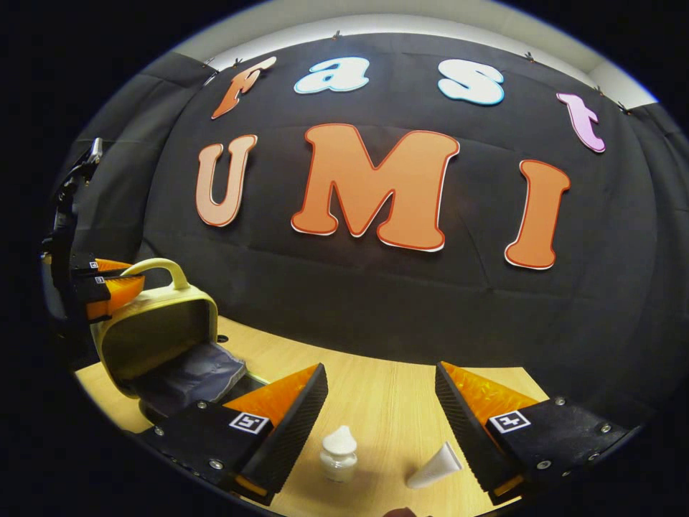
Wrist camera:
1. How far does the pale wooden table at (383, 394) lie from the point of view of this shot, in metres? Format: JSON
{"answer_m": 0.44}
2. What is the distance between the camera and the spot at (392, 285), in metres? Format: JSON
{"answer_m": 0.51}
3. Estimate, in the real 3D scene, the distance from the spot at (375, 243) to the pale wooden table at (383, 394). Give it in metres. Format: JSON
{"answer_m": 0.40}
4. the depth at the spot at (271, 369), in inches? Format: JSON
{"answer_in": 20}
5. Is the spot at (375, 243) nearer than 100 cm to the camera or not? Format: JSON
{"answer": true}
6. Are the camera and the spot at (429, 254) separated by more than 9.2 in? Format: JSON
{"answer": true}
